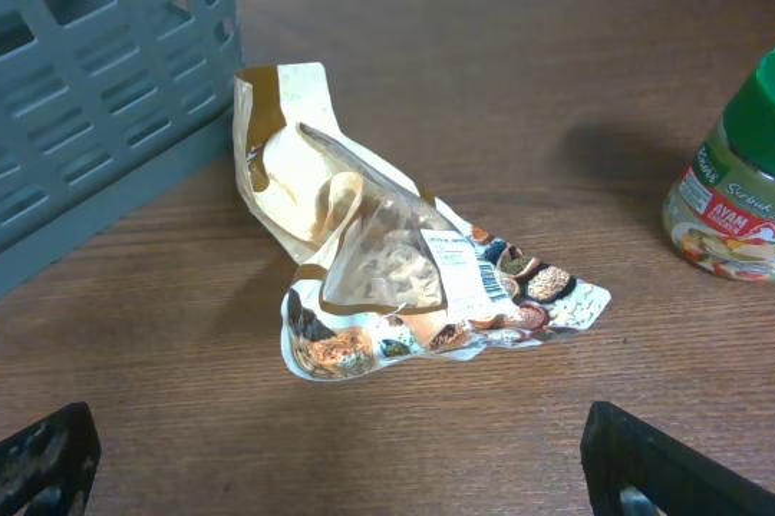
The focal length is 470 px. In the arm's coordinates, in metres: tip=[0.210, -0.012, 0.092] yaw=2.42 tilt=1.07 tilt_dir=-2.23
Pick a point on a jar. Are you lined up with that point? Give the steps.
Jar: pixel (736, 205)
Spot straight below the gripper: (370, 507)
Error right in the image ≈ 0.157 m
Error up in the image ≈ 0.105 m
Image right, in the arm's axes = (cos(yaw), sin(yaw)) = (cos(2.42), sin(2.42)) = (-0.751, 0.661)
Image up, in the arm's axes = (-sin(yaw), cos(yaw)) = (-0.661, -0.751)
Move = error right · image right + error up · image up = 0.157 · (-0.751, 0.661) + 0.105 · (-0.661, -0.751) = (-0.187, 0.025) m
New position = tip + move = (0.210, -0.012) + (-0.187, 0.025) = (0.023, 0.013) m
Length of the move = √((-0.187)² + 0.025²) = 0.189 m
Lined up (within 0.02 m)? 0.189 ≥ 0.02, so no
